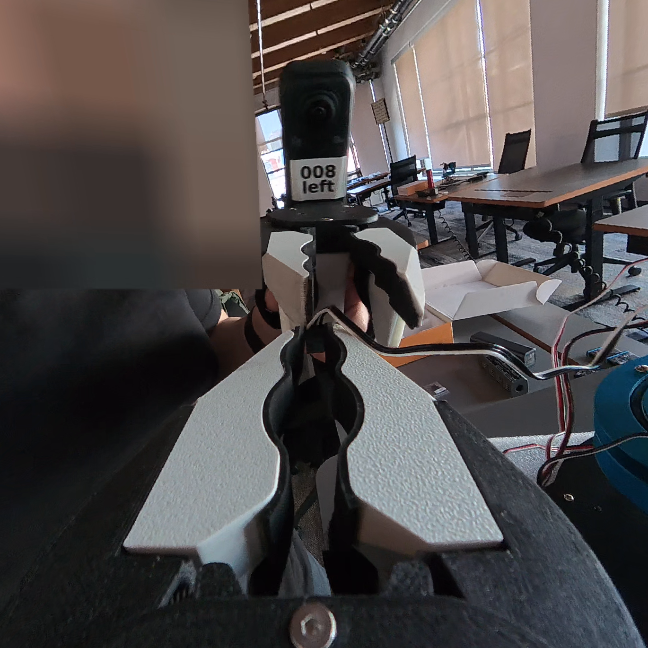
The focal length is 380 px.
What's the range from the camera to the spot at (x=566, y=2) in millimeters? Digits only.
4185
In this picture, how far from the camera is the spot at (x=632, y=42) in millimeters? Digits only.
3779
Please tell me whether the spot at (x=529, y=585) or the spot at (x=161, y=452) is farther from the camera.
spot at (x=161, y=452)
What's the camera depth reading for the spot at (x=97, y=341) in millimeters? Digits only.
244
